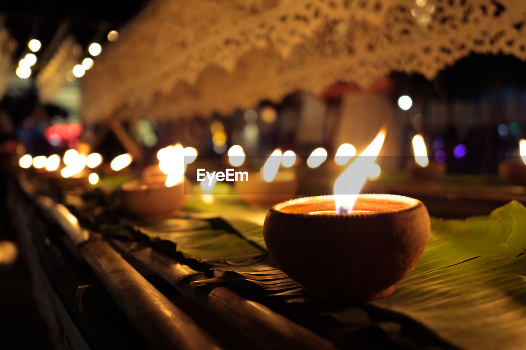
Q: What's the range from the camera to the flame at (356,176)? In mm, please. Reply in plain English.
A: From the lens, the flame at (356,176) is about 275 mm away.
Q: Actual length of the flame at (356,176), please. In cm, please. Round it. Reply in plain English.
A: Along its longest axis, the flame at (356,176) measures 5 cm.
